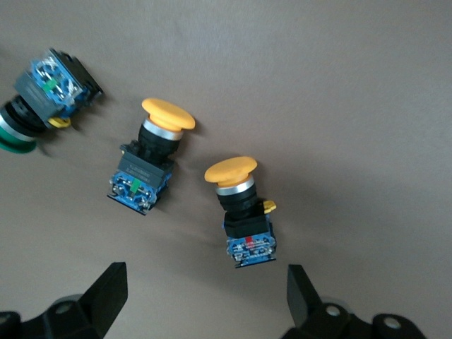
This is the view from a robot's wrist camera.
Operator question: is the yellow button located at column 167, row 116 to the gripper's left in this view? yes
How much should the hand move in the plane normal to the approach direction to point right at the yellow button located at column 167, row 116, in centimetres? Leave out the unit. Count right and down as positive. (-2.9, -9.3)
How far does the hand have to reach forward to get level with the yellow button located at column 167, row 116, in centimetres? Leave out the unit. 2.8
